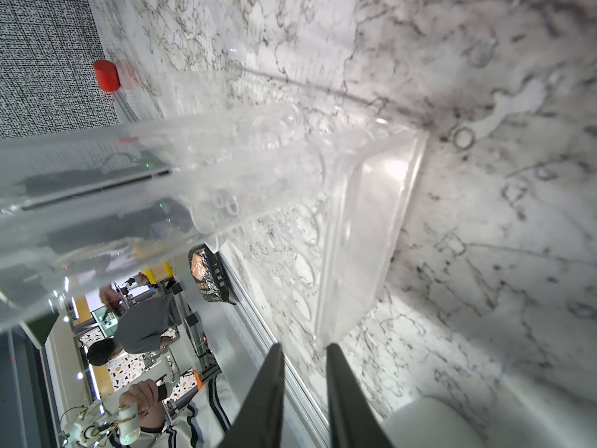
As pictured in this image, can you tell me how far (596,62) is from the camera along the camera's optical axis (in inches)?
1.77

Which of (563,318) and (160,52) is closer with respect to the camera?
(563,318)

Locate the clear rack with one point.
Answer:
(365,232)

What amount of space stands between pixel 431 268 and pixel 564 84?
0.057 meters

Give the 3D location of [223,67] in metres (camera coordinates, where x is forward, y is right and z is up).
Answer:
(0.150, -0.045, 0.089)

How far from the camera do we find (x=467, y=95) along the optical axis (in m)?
0.062

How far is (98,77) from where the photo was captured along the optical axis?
41.3cm

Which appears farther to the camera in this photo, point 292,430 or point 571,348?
point 292,430

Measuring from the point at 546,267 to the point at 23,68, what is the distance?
2.463 feet

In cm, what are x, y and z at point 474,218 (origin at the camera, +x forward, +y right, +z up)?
(7.1, 5.1, 0.2)

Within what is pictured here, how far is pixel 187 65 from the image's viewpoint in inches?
7.49

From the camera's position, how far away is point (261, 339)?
0.293 m

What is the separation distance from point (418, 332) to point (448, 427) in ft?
0.106

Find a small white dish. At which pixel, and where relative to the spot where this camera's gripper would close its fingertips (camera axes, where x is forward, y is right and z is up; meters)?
[430, 422], offset (0.001, 0.049, -0.024)

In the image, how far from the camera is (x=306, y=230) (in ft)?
0.464

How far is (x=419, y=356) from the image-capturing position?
10.8 cm

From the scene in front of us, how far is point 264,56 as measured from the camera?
117mm

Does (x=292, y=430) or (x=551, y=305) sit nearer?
(x=551, y=305)

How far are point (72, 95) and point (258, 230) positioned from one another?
613 millimetres
